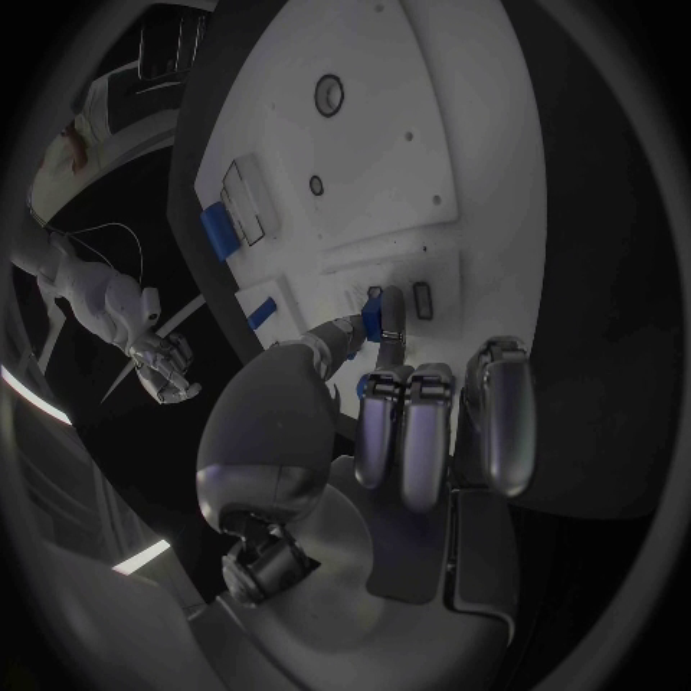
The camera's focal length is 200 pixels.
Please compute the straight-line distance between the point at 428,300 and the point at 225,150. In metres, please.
0.243 m

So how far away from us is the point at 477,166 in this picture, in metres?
0.072 m

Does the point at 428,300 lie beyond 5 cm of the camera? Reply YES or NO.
YES

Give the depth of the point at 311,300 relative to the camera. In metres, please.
0.208 m

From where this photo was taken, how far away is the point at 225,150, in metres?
0.148 m

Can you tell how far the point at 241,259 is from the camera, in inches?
9.8 in

